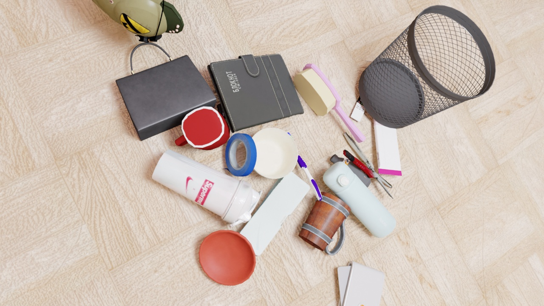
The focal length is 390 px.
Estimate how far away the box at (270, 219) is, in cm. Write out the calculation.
Opposite edges: (299, 177), (250, 243)
True size across the line of sight: about 18.4 cm
Size in the image = sqrt((299 - 250)^2 + (243 - 177)^2) = 82 px
Distance from the camera = focal length * true size / size in the image = 390 * 18.4 / 82 = 87.5 cm
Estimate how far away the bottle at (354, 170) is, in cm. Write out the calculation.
Opposite edges: (332, 155), (371, 182)
True size across the line of sight: about 11.3 cm
Size in the image = sqrt((371 - 332)^2 + (182 - 155)^2) = 47 px
Distance from the camera = focal length * true size / size in the image = 390 * 11.3 / 47 = 93.8 cm
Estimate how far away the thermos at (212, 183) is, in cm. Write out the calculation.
Opposite edges: (160, 157), (253, 211)
True size across the line of sight: about 22.6 cm
Size in the image = sqrt((253 - 160)^2 + (211 - 157)^2) = 108 px
Distance from the camera = focal length * true size / size in the image = 390 * 22.6 / 108 = 81.6 cm
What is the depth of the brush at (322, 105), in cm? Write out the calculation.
Opposite edges: (301, 71), (362, 142)
True size across the line of sight: about 22.4 cm
Size in the image = sqrt((362 - 301)^2 + (142 - 71)^2) = 94 px
Distance from the camera = focal length * true size / size in the image = 390 * 22.4 / 94 = 92.9 cm
